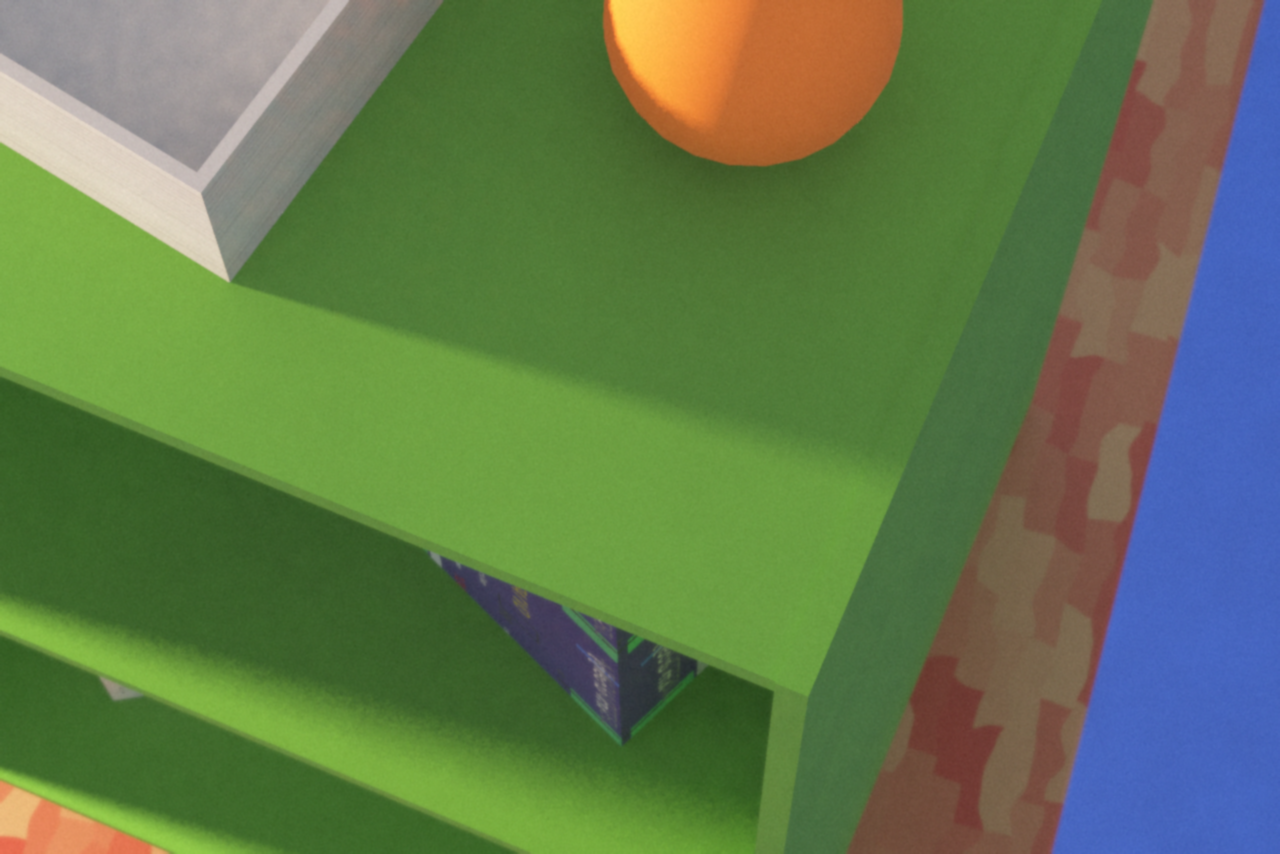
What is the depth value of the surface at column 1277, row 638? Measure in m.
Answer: Somewhere near 1.938 m.
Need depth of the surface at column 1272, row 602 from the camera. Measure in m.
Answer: It's roughly 1.947 m from the lens.
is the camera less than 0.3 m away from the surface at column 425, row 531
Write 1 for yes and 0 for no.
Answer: 0
